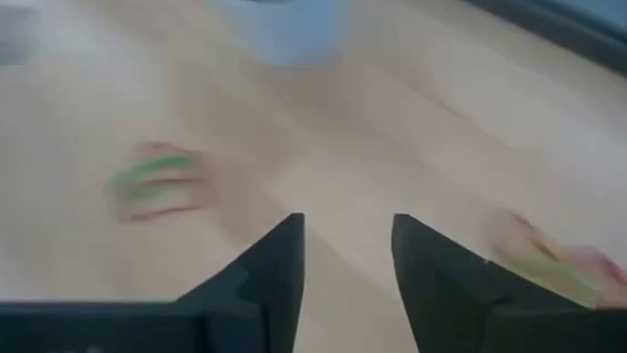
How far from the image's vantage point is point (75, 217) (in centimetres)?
30.7

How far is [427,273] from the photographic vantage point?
0.266 feet

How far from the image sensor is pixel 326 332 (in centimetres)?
24.8

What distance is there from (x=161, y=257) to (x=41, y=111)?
21.0 centimetres

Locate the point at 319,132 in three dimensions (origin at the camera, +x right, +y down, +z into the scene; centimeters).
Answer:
(0.5, -3.7, 30.2)

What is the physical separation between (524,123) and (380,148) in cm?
11.1

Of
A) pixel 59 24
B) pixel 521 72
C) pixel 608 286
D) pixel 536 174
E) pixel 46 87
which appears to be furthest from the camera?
pixel 59 24

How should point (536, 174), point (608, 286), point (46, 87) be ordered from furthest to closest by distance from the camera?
point (46, 87)
point (536, 174)
point (608, 286)

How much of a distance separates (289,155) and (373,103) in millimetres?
83

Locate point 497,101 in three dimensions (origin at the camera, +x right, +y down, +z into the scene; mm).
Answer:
(146, -60, 289)

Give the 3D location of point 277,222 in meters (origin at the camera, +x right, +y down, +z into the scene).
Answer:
(-0.028, 0.036, 0.280)

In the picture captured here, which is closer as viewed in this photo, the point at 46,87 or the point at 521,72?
the point at 521,72

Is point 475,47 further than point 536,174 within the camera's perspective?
Yes

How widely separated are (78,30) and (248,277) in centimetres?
43.8

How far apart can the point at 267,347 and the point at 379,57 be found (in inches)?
11.47

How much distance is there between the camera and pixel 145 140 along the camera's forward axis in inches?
12.76

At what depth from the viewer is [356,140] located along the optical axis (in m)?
0.295

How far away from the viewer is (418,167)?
28.0 centimetres

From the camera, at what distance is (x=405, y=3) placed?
13.14 inches

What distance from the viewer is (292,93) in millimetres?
319

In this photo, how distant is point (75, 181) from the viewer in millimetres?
320

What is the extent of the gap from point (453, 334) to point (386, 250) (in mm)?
194

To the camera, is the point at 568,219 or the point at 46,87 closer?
the point at 568,219
